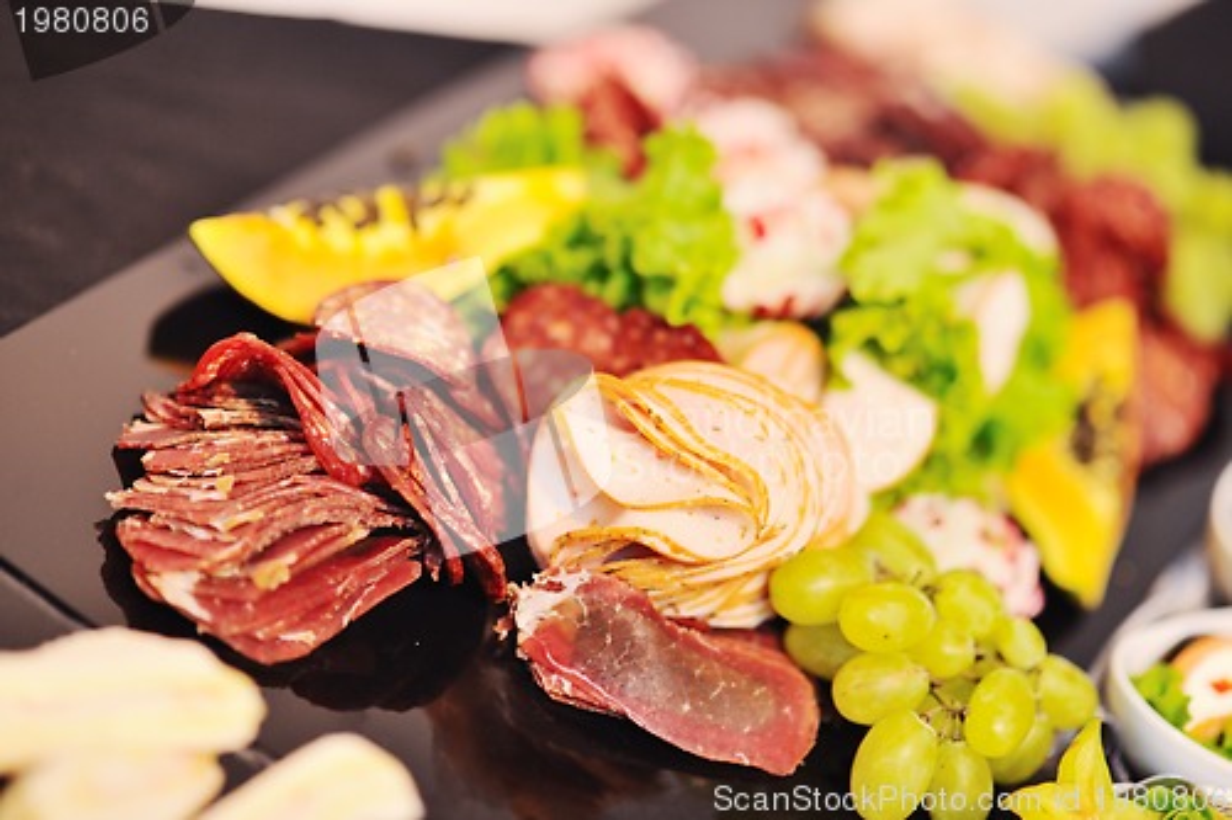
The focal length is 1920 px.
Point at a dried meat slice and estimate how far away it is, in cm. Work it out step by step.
Pixel: (664, 673)
Edge pixels: (513, 606), (814, 739)
Size in pixels = √((814 − 513)² + (739 − 606)²) = 329 px
Real size ≈ 7.8 cm
Depth = focal length × real size / size in pixels = 1920 × 7.8 / 329 = 45.5 cm
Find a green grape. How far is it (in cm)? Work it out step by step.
Pixel: (816, 584)
Edge pixels: (772, 604), (866, 560)
Size in pixels = √((866 − 772)² + (604 − 560)²) = 104 px
Real size ≈ 2.5 cm
Depth = focal length × real size / size in pixels = 1920 × 2.5 / 104 = 46.2 cm
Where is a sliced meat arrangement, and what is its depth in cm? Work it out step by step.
Pixel: (306, 491)
Edge pixels: (119, 525), (498, 461)
Size in pixels = √((498 − 119)² + (525 − 461)²) = 384 px
Real size ≈ 8.9 cm
Depth = focal length × real size / size in pixels = 1920 × 8.9 / 384 = 44.5 cm
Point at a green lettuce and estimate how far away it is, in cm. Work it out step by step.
Pixel: (940, 336)
Edge pixels: (890, 163), (1004, 471)
Size in pixels = √((1004 − 890)² + (471 − 163)²) = 328 px
Real size ≈ 9.2 cm
Depth = focal length × real size / size in pixels = 1920 × 9.2 / 328 = 53.9 cm
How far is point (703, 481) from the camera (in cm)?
45.9
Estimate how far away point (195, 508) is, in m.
0.431
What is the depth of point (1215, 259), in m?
0.711
